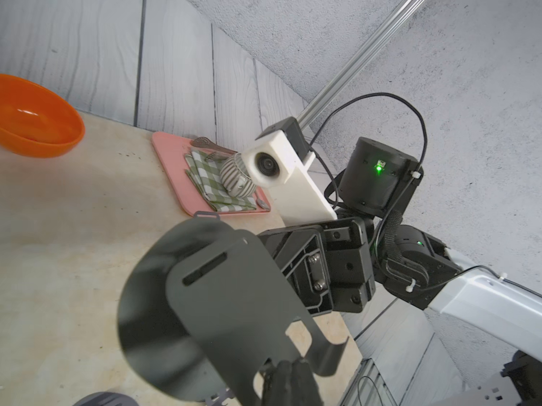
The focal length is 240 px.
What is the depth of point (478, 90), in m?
0.577
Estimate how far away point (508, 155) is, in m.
0.554
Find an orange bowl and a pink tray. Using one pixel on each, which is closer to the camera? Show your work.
Orange bowl: pixel (22, 113), depth ≈ 34.2 cm
Pink tray: pixel (170, 145), depth ≈ 55.6 cm
Compare the depths: 34.2 < 55.6
Closer: orange bowl
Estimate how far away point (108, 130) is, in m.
0.462
